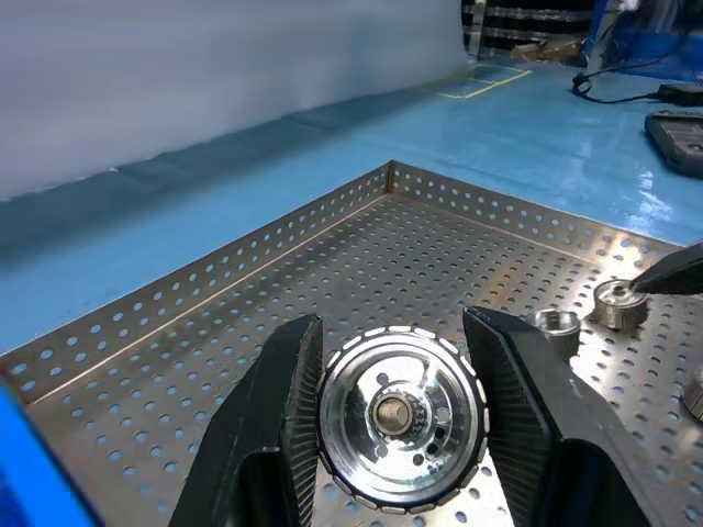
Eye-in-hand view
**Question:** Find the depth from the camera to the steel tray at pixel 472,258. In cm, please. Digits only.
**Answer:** 37.5

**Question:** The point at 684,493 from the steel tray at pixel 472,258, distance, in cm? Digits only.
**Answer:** 21.1

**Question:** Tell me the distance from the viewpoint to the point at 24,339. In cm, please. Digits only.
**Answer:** 29.0

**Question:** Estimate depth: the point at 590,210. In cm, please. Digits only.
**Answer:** 46.0

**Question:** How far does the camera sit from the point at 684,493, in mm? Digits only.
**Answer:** 211

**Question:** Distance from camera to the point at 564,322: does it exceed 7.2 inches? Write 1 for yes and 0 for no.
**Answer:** 1

